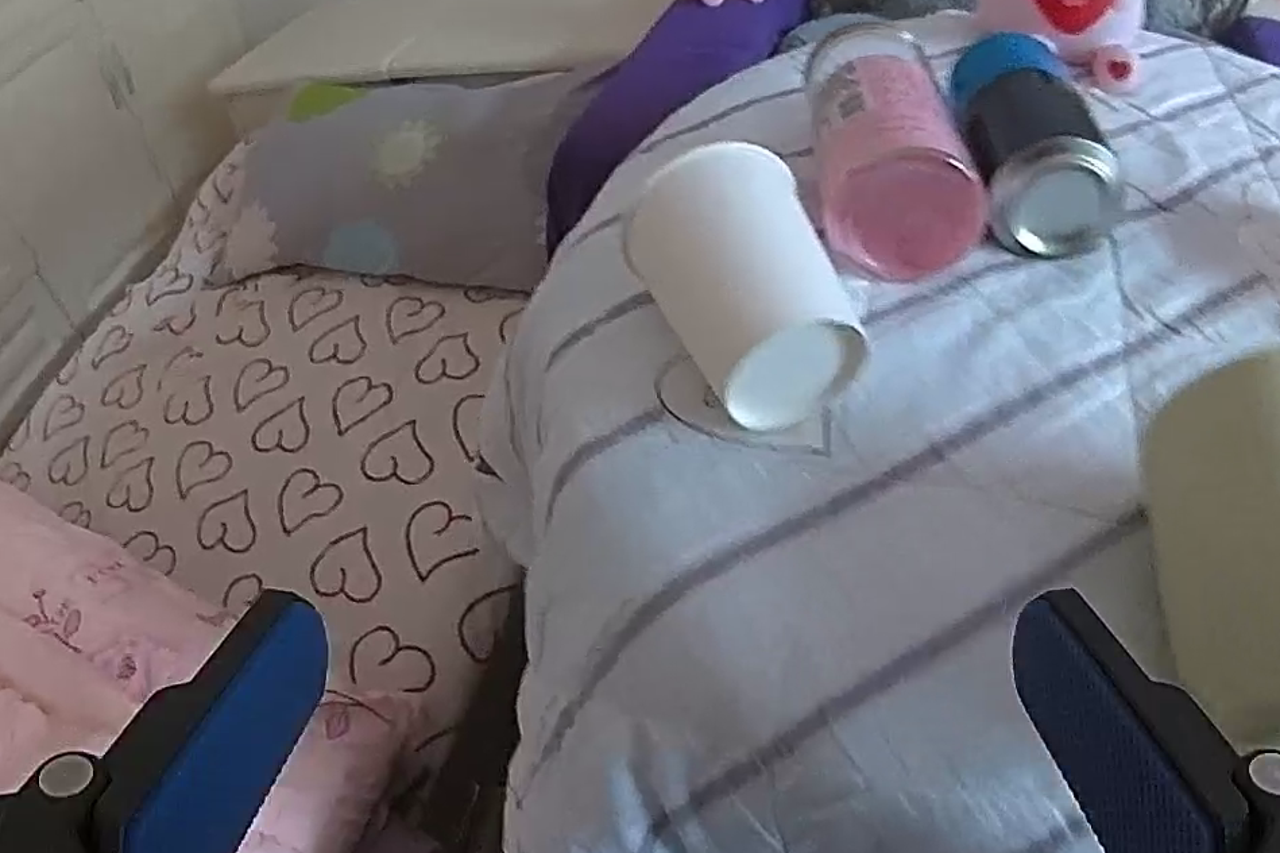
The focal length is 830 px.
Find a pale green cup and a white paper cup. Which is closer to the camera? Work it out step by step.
Pale green cup: at (1277, 537), depth: about 16.3 cm
White paper cup: at (751, 281), depth: about 27.0 cm
Comparison: 16.3 < 27.0
Answer: pale green cup
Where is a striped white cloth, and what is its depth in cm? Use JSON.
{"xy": [900, 618], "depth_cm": 23.1}
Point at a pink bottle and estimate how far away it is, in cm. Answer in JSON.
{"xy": [900, 153], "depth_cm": 30.5}
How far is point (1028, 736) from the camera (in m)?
0.20
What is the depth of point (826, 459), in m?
0.28
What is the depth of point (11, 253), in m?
1.33
